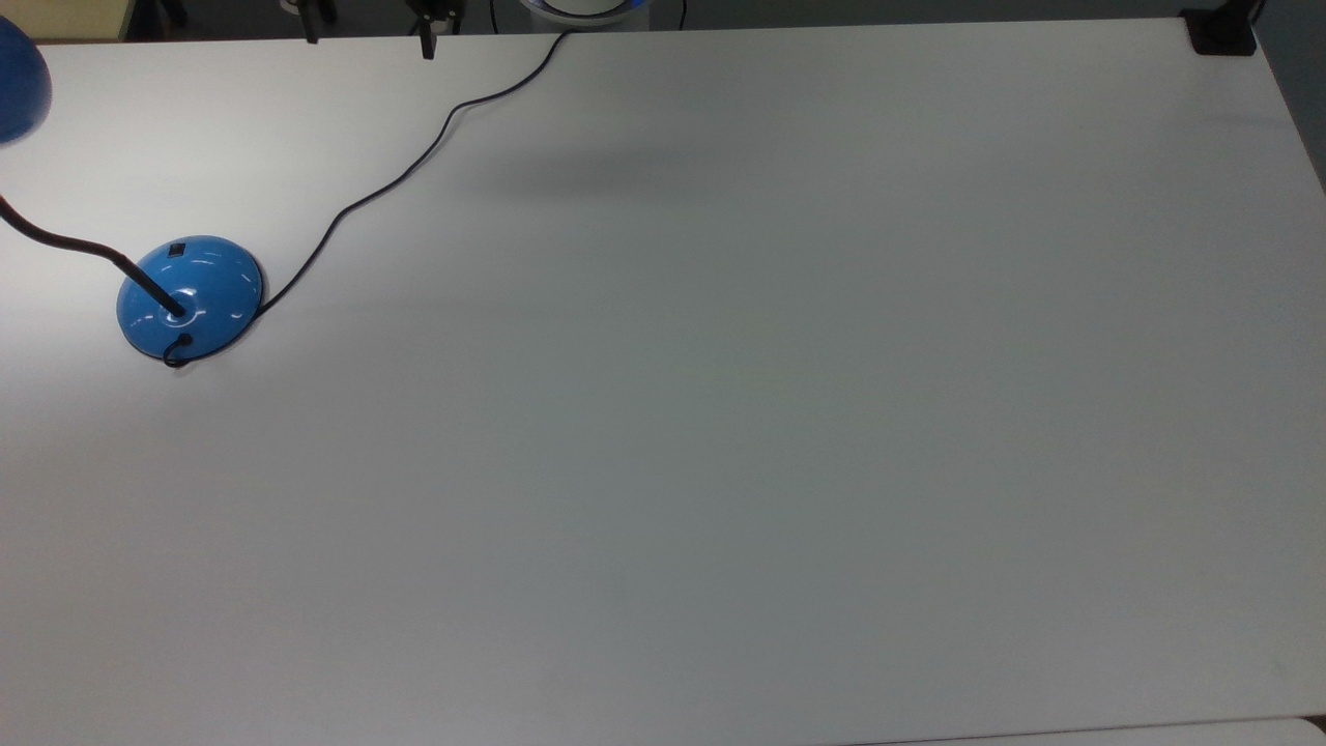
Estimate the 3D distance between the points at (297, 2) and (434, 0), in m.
0.094
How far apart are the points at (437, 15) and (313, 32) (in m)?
0.097
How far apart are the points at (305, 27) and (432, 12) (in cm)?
9.7
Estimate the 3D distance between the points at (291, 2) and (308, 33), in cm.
2.4
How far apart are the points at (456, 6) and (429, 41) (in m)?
0.045
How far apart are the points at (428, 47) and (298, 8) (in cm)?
8.8
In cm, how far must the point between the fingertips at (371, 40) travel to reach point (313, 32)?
4.0
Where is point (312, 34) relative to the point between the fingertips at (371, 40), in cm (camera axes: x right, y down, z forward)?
-3.7, 0.1, -1.6
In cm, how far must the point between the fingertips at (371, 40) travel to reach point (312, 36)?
4.0
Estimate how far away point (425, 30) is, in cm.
64.8
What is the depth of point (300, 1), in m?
0.634
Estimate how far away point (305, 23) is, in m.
0.649
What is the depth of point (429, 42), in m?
0.660
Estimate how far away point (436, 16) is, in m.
0.641
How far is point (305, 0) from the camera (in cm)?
63.7
